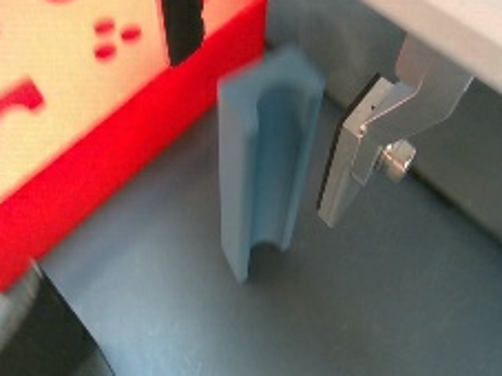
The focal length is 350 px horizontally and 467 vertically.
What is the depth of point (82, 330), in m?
0.168
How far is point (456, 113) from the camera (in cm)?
22.3
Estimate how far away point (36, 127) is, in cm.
19.4
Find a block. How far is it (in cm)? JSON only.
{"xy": [268, 111], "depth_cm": 14.7}
